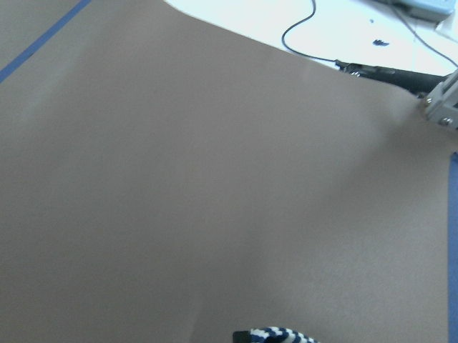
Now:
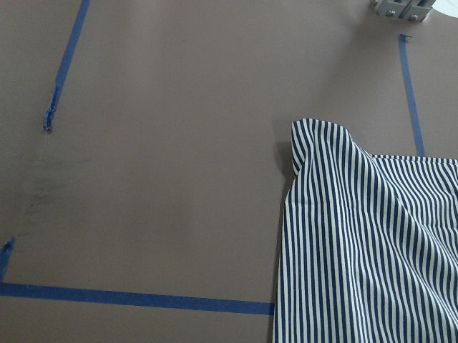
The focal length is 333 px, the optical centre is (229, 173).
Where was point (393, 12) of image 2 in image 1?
[450, 121]
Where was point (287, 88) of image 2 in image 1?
[270, 188]
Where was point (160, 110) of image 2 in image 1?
[78, 174]
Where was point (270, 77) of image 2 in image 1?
[251, 166]
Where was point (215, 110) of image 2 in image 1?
[155, 193]
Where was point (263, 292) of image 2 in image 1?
out of view
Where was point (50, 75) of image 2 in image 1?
out of view
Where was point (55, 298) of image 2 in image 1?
out of view
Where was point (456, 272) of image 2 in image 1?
out of view
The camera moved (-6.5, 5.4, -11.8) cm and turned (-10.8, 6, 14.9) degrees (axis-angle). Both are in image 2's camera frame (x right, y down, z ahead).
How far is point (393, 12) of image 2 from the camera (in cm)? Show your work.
Match in image 1: (450, 121)
Lens distortion: small
Without the rotation = (450, 121) rotated by (10.8, -6, -14.9) degrees = (387, 8)
Shift in x = 387 - 393 = -6 px, too small to triangulate
Depth ~ 43.8 cm
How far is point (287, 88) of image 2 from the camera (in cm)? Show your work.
Match in image 1: (270, 188)
Lens distortion: small
Without the rotation = (270, 188) rotated by (10.8, -6, -14.9) degrees = (230, 119)
Shift in x = 230 - 287 = -57 px
Pixels from centre = 230 - 229 = 1 px
Depth = (focal length * move right - pixels from centre * move ahead) / shift = (333 * (-6.5) - 1 * (-11.8)) / (-57) = (-2164.5 - (-11.8)) / (-57) = -2152.7 / (-57) = 37.8 cm
